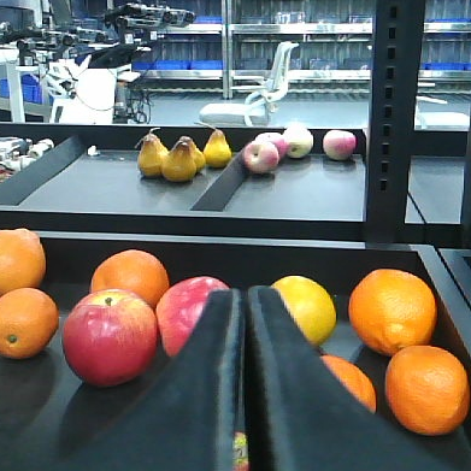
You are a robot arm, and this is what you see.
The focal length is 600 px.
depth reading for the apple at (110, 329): 57.2cm
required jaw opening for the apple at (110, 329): 9.1cm
